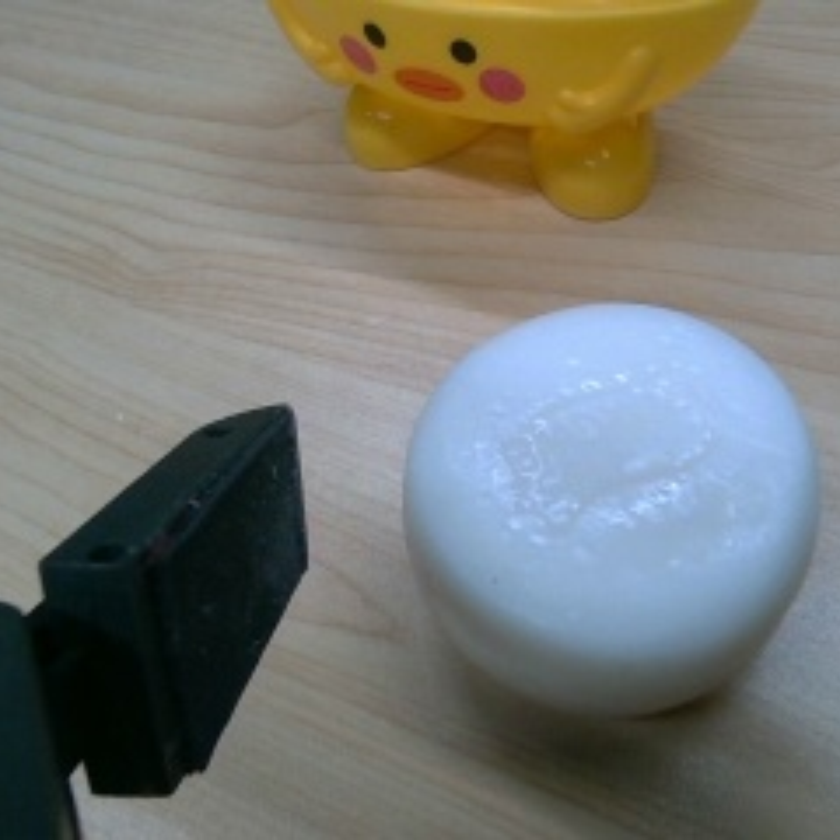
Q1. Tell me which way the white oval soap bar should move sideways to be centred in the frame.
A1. left

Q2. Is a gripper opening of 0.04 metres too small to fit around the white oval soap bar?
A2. yes

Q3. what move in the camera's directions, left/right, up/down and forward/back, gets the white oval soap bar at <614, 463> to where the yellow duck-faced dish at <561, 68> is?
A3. left: 0.006 metres, up: 0.078 metres, forward: 0.042 metres

